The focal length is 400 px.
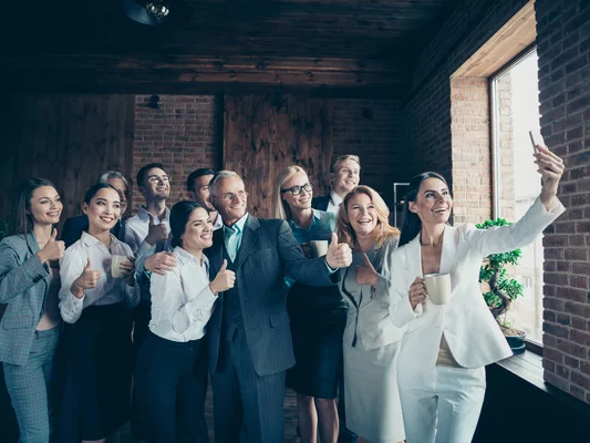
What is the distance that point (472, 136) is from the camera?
380 centimetres

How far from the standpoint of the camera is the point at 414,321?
1727 millimetres

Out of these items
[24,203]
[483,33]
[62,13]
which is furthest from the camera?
[62,13]

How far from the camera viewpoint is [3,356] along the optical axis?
182cm

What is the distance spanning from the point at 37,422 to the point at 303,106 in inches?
173

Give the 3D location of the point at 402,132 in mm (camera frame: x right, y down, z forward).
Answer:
(1395, -1160, 5273)

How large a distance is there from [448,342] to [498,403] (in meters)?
1.27

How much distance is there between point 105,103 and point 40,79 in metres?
0.76

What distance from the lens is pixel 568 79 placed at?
7.19 ft

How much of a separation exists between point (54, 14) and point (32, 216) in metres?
2.89

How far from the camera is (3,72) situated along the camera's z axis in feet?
15.5

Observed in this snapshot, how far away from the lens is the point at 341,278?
2042 millimetres

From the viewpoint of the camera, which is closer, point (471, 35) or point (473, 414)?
point (473, 414)

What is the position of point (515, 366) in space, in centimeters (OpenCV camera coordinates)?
(140, 92, 259)

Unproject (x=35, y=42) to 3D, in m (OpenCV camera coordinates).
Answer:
(-2.93, -2.02, 4.47)

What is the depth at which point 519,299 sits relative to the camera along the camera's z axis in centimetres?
305

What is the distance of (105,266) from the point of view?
6.72 feet

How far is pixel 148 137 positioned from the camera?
5.24 m

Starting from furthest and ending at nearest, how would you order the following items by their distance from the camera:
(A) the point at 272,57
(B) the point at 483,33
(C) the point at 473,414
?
(A) the point at 272,57, (B) the point at 483,33, (C) the point at 473,414

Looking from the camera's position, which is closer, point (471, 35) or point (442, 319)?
point (442, 319)

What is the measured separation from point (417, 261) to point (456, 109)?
2562mm

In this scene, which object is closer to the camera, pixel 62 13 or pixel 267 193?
pixel 62 13

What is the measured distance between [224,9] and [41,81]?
2.67m
